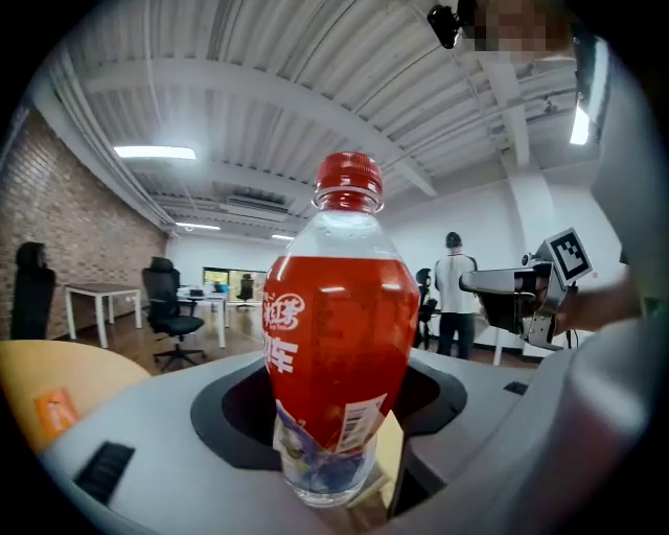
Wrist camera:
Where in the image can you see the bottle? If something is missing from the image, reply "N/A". (335, 345)
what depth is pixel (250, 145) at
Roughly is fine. 1.8 m
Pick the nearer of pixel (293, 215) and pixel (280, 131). pixel (280, 131)
